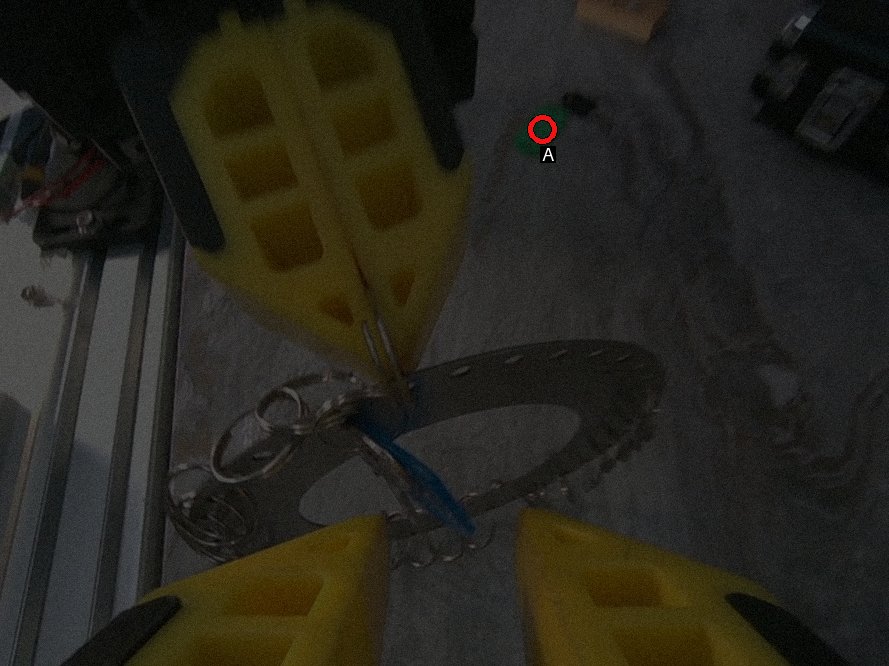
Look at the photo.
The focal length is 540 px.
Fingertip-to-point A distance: 309 millimetres.
